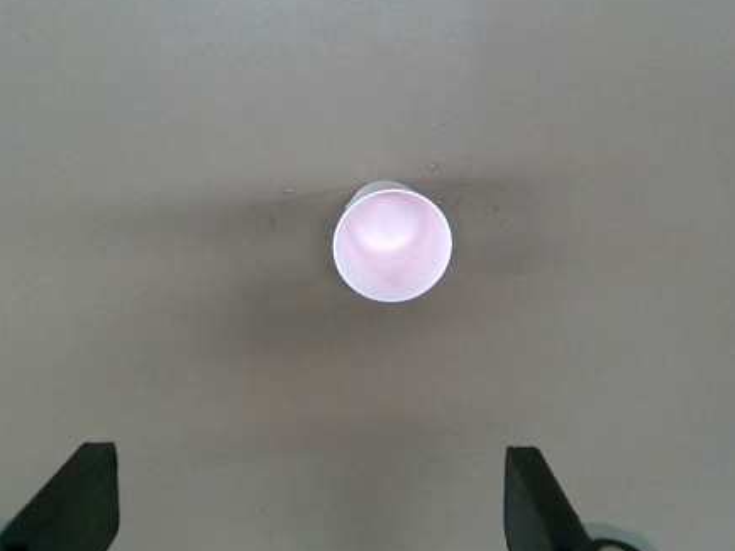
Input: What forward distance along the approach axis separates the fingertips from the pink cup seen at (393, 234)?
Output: Around 34.1 centimetres forward.
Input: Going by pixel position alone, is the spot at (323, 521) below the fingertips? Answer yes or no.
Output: Yes.
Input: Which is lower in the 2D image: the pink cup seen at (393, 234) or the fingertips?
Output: In the 2D image, the fingertips appear lower than the pink cup seen at (393, 234).
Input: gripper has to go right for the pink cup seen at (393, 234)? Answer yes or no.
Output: Yes.
